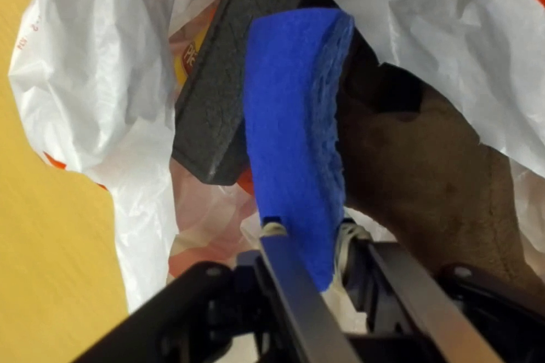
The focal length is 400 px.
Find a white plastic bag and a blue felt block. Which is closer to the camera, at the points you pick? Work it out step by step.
White plastic bag: pixel (478, 40), depth ≈ 16.7 cm
Blue felt block: pixel (301, 37), depth ≈ 14.3 cm
Depths: 14.3 < 16.7
Answer: blue felt block
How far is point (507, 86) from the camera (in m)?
0.173
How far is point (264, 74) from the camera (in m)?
0.150
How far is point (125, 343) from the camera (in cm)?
8.8
